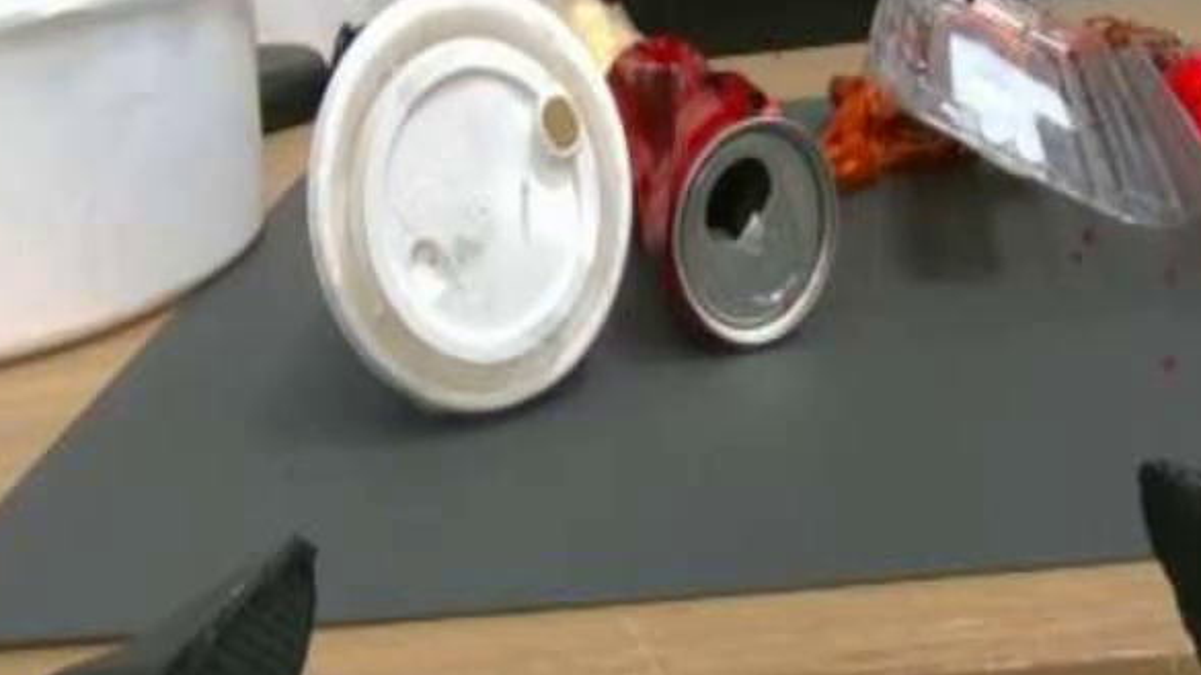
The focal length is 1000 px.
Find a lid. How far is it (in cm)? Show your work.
Pixel: (471, 173)
Edges: (308, 196), (629, 196)
Size in pixels = 629 - 308 = 321 px
Real size ≈ 8.7 cm
Depth = focal length × real size / size in pixels = 1000 × 8.7 / 321 = 27.1 cm
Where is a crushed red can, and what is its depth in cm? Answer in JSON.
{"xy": [731, 183], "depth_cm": 30.0}
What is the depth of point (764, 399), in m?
0.283
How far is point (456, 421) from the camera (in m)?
0.288
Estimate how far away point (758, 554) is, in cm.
22.3
